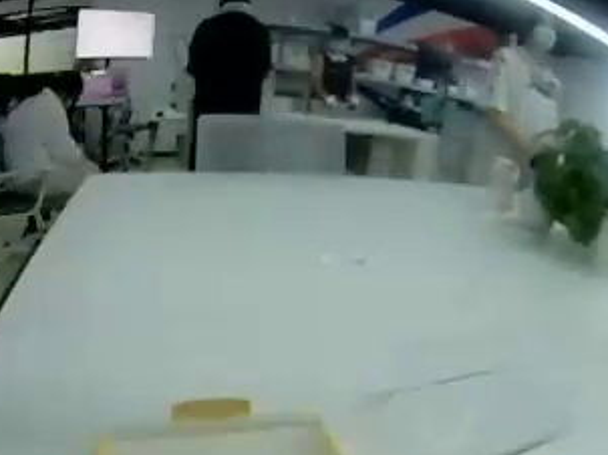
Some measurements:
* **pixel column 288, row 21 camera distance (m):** 4.50
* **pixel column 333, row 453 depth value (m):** 0.29
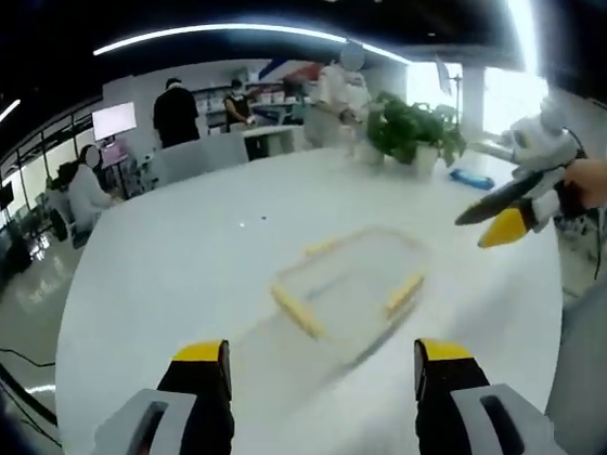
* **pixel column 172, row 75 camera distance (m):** 3.05
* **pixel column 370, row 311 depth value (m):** 0.26
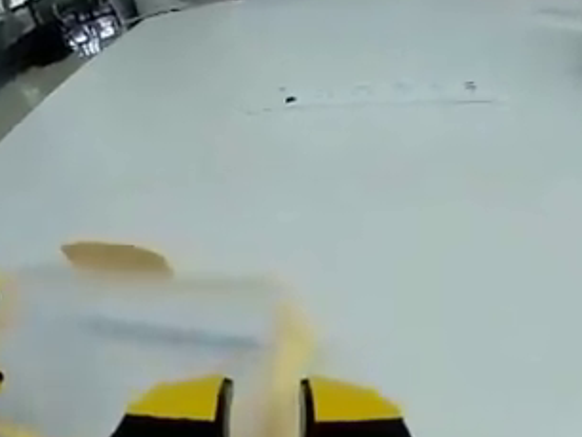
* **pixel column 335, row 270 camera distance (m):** 0.25
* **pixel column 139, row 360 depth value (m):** 0.22
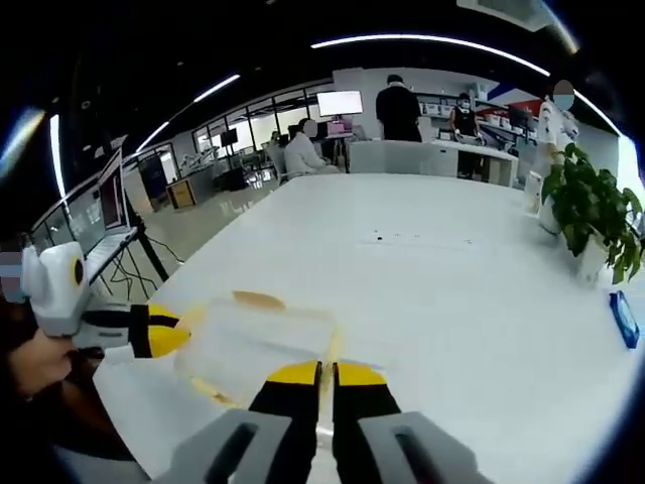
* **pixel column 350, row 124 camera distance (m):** 2.33
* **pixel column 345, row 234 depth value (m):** 0.48
